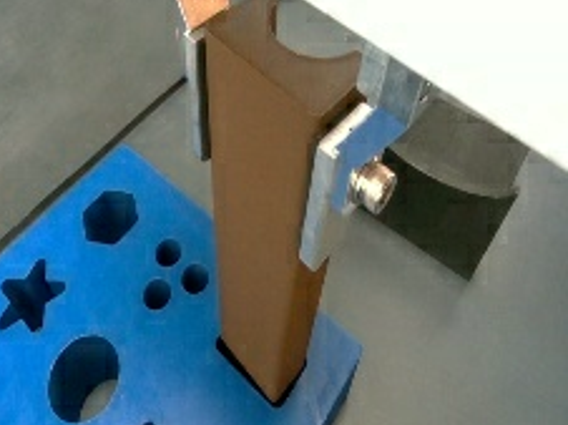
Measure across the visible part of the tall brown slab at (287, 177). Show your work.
Real size ≈ 14.1 cm
Edge pixels: (282, 45), (295, 377)
Size in pixels = √((295 − 282)² + (377 − 45)²) = 332 px
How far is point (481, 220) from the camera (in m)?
0.280
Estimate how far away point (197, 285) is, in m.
0.284
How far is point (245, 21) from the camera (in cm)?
12.9
